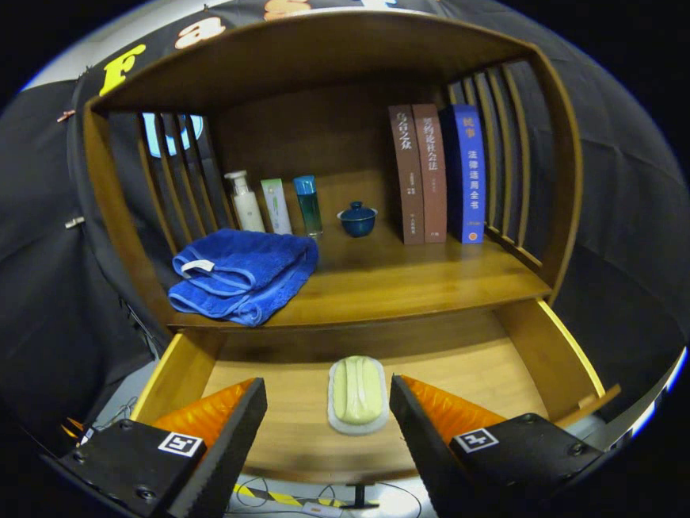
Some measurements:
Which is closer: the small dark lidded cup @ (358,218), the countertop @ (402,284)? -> The countertop is nearer.
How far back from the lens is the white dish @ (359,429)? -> Somewhere near 23.7 centimeters.
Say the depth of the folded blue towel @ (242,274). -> It's about 29.7 centimeters away.
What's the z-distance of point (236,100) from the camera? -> 40.5 centimeters.
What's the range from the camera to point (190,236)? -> Maybe 37.9 centimeters.
